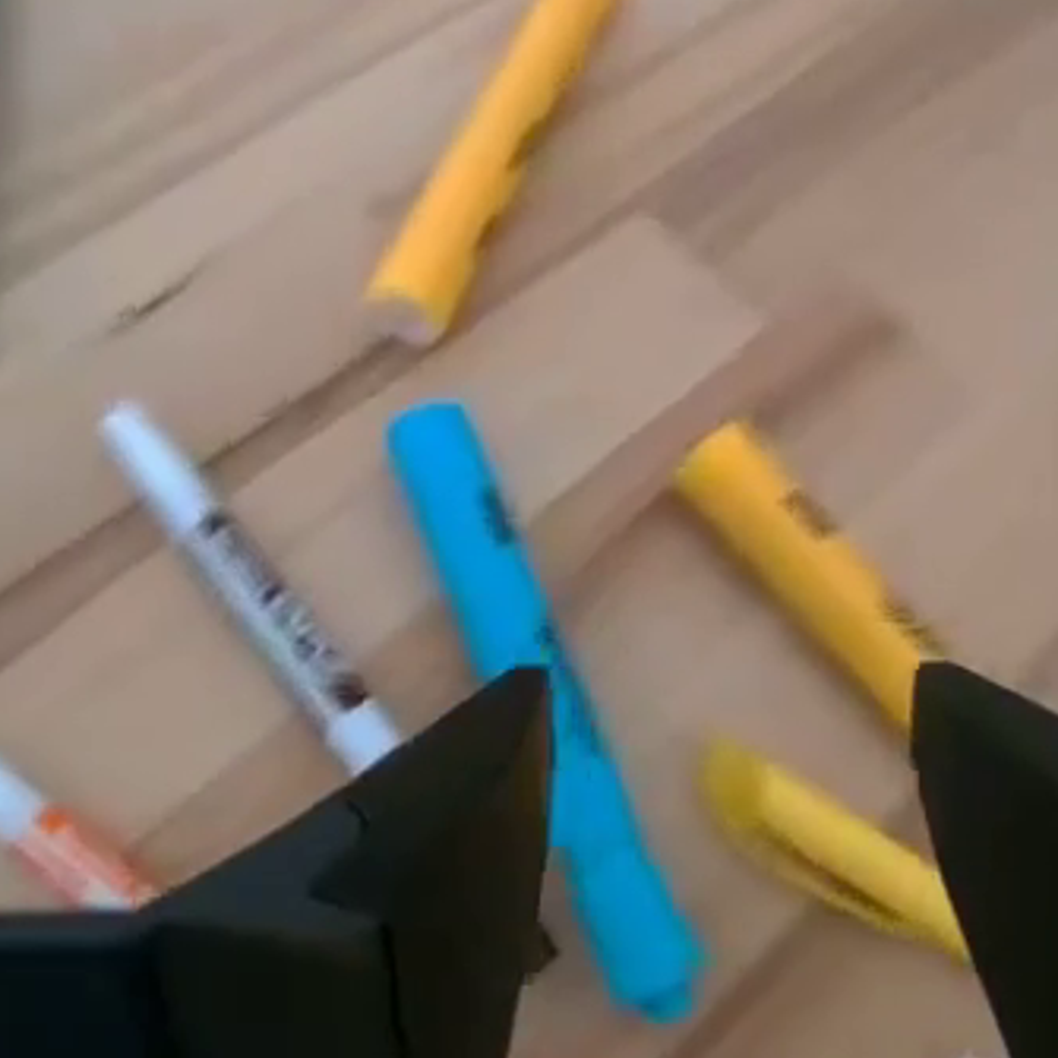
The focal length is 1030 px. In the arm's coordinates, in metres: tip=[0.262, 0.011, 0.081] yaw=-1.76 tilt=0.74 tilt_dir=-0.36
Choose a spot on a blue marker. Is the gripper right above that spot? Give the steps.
Blue marker: at (601, 829)
Where the gripper would land: (637, 813)
Gap right in the image ~ -0.007 m
Gap up in the image ~ -0.002 m
Image right, in the arm's axes = (cos(yaw), sin(yaw)) = (cos(-1.76), sin(-1.76)) = (-0.188, -0.982)
Image up, in the arm's axes = (-sin(yaw), cos(yaw)) = (0.982, -0.188)
Move = gap right * image right + gap up * image up = -0.007 * (-0.188, -0.982) + (-0.002) * (0.982, -0.188) = (-0.001, 0.007) m
Goal = tip + move = (0.262, 0.011) + (-0.001, 0.007) = (0.261, 0.018) m
Distance to move = sqrt((-0.001)**2 + 0.007**2) = 0.007 m
Lined up (within 0.02 m)? 0.007 < 0.02, so yes
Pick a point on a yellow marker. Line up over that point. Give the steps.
Yellow marker: at (838, 847)
Where the gripper would land: (637, 813)
Gap right in the image ~ 0.038 m
Gap up in the image ~ -0.006 m
Image right, in the arm's axes = (cos(yaw), sin(yaw)) = (cos(-1.76), sin(-1.76)) = (-0.188, -0.982)
Image up, in the arm's axes = (-sin(yaw), cos(yaw)) = (0.982, -0.188)
Move = gap right * image right + gap up * image up = 0.038 * (-0.188, -0.982) + (-0.006) * (0.982, -0.188) = (-0.013, -0.036) m
Goal = tip + move = (0.262, 0.011) + (-0.013, -0.036) = (0.249, -0.025) m
Distance to move = sqrt((-0.013)**2 + (-0.036)**2) = 0.038 m
Already lined up (within 0.02 m)? 0.038 >= 0.02, so no
